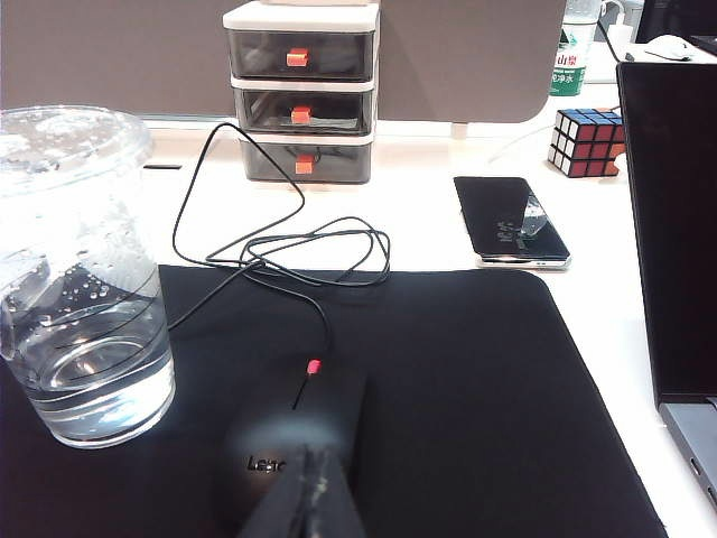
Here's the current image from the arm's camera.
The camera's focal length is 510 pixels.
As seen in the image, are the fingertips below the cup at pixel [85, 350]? Yes.
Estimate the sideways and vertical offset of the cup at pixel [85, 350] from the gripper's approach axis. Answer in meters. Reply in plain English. Go 0.115 meters left and 0.066 meters down.
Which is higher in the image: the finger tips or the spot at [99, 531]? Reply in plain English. The finger tips are higher in the image.
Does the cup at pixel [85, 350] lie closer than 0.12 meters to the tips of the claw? no
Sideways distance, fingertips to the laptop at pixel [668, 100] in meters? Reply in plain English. Maybe 0.163 meters right.
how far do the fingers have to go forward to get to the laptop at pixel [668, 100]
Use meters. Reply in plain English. 0.214 meters.
